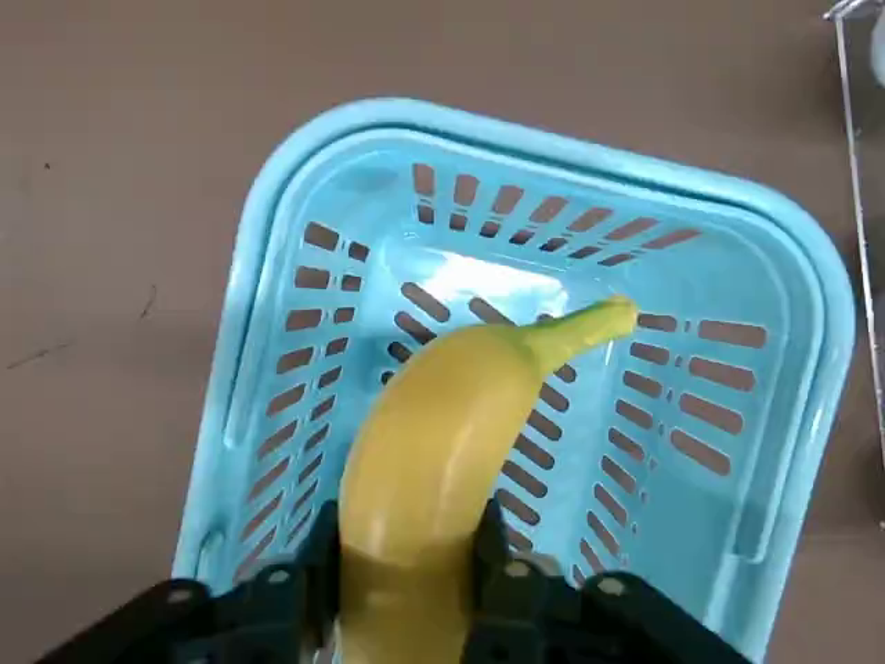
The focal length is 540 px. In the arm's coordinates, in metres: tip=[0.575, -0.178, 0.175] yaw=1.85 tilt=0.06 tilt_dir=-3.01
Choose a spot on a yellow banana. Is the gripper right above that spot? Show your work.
Yellow banana: pixel (440, 439)
Spot straight below the gripper: (414, 521)
Offset right in the picture ≈ 0.009 m
Offset up in the picture ≈ 0.030 m
Picture right, in the arm's axes = (cos(yaw), sin(yaw)) = (cos(1.85), sin(1.85)) = (-0.276, 0.961)
Picture up, in the arm's axes = (-sin(yaw), cos(yaw)) = (-0.961, -0.276)
Move = offset right × picture right + offset up × picture up = 0.009 × (-0.276, 0.961) + 0.030 × (-0.961, -0.276) = (-0.031, 0.000) m
Target = tip + move = (0.575, -0.178) + (-0.031, 0.000) = (0.544, -0.178) m
Length of the move = √((-0.031)² + 0.000²) = 0.031 m
Lined up (within 0.02 m)? 0.031 ≥ 0.02, so no
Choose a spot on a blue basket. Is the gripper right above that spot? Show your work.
Blue basket: pixel (527, 132)
Spot straight below the gripper: (414, 521)
Offset right in the picture ≈ 0.035 m
Offset up in the picture ≈ 0.116 m
Picture right, in the arm's axes = (cos(yaw), sin(yaw)) = (cos(1.85), sin(1.85)) = (-0.276, 0.961)
Picture up, in the arm's axes = (-sin(yaw), cos(yaw)) = (-0.961, -0.276)
Move = offset right × picture right + offset up × picture up = 0.035 × (-0.276, 0.961) + 0.116 × (-0.961, -0.276) = (-0.121, 0.002) m
Target = tip + move = (0.575, -0.178) + (-0.121, 0.002) = (0.454, -0.176) m
Length of the move = √((-0.121)² + 0.002²) = 0.121 m
Lined up (within 0.02 m)? 0.121 ≥ 0.02, so no
